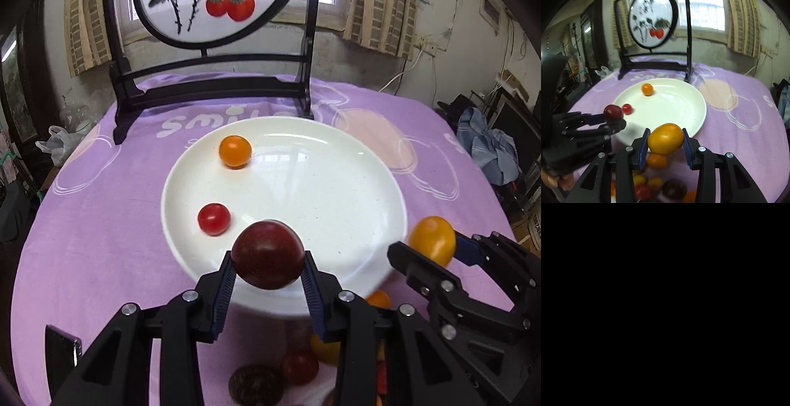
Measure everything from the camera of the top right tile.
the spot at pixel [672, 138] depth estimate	9.2 centimeters
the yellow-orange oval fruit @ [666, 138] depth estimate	9.1 centimeters
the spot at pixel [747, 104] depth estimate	23.2 centimeters
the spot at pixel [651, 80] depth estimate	33.0 centimeters
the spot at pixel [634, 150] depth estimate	7.3 centimeters
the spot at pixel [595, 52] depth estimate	97.5 centimeters
